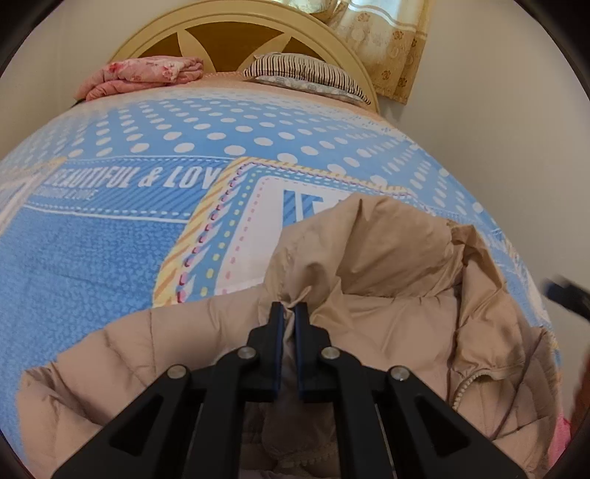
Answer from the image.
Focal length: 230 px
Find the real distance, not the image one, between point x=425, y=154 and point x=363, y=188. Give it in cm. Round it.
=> 48 centimetres
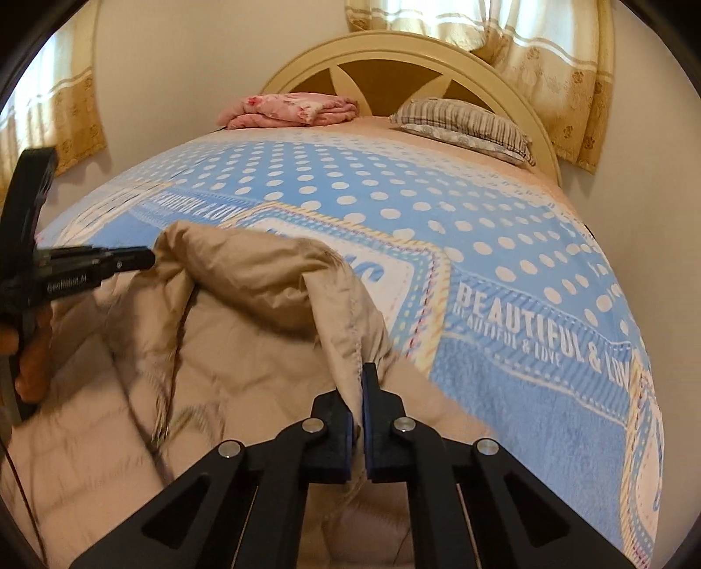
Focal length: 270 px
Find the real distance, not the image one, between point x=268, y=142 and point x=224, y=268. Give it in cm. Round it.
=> 71 centimetres
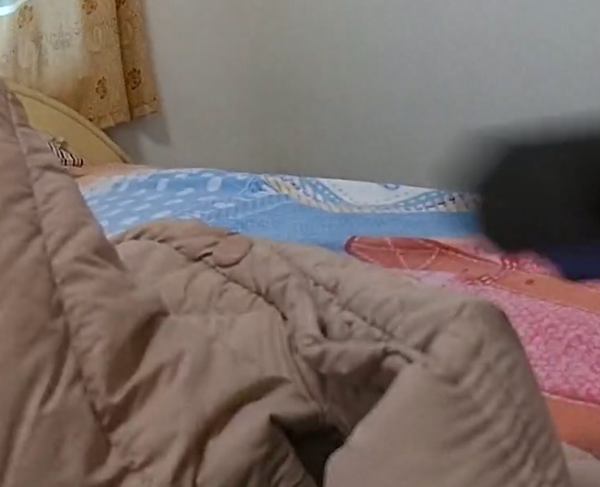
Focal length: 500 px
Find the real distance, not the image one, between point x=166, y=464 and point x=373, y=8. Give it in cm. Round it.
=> 158 centimetres
